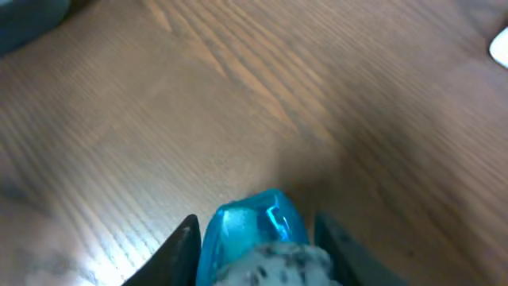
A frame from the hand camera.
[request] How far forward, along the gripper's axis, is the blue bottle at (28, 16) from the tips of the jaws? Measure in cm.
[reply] 17.4
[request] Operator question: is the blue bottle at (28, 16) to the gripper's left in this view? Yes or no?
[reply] Yes
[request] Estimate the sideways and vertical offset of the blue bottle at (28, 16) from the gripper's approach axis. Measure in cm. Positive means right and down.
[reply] [-19.5, -7.8]
